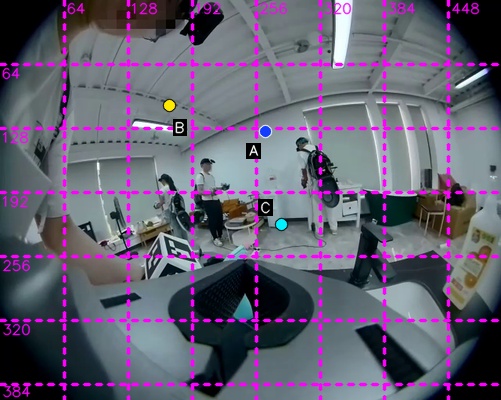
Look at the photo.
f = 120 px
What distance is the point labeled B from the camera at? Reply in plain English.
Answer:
Along the camera's viewing axis, the point labeled B is 1.56m out.
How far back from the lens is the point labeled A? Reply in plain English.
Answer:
The point labeled A lies at roughly 2.52m from the camera.
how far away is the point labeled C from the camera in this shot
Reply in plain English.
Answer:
The point labeled C sits 2.60m from the camera.
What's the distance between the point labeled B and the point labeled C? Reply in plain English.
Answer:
Measured in 3D, the distance from the point labeled B to the point labeled C is 3.31m.
